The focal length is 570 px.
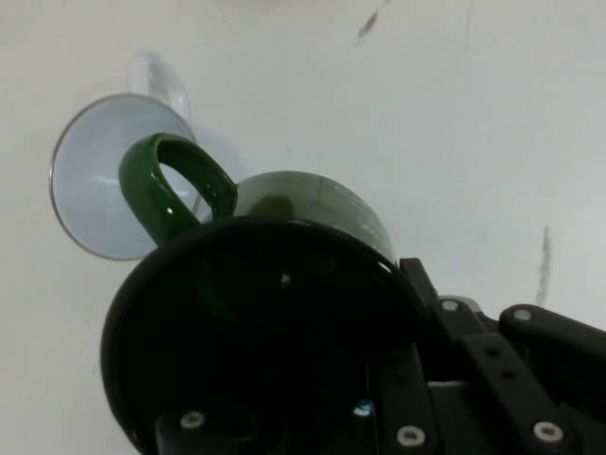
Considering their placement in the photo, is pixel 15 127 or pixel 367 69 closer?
pixel 367 69

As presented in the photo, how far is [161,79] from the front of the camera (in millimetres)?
409

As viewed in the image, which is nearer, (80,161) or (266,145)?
(80,161)

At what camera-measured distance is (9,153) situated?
19.35 inches

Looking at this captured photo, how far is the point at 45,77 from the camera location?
48.6 cm

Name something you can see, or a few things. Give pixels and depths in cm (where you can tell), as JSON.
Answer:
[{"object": "green mug", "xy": [284, 255]}, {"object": "white mug", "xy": [104, 180], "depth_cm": 38.5}]

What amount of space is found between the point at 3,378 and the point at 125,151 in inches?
9.62

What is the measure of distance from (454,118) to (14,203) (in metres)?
0.36

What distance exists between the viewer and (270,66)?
1.436 feet

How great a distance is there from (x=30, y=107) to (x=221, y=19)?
18.1 centimetres

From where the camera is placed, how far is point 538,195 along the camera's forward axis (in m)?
0.40

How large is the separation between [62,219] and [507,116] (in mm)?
306

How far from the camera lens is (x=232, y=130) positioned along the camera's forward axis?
44.4cm

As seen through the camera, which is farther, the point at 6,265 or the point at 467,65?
the point at 6,265

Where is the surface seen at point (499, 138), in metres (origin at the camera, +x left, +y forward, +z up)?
(-0.137, 0.402, 0.061)

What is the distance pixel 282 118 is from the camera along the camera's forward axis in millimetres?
436

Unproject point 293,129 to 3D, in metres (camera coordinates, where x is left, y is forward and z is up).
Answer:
(0.008, 0.434, 0.074)

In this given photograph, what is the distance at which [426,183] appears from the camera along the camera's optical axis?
413 mm
